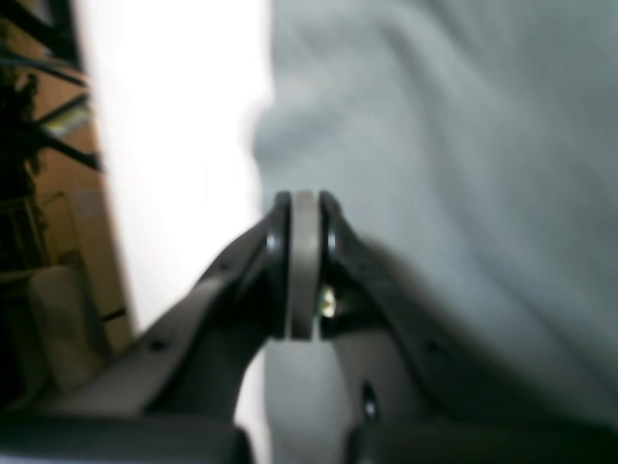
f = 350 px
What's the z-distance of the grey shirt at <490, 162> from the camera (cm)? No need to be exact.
13 cm
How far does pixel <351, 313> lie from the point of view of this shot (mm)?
87 mm
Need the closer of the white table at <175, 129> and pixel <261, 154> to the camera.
pixel <261, 154>
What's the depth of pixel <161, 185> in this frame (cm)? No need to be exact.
26 cm
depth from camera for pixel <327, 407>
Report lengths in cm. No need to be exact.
20 cm
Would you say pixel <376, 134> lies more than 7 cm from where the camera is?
yes
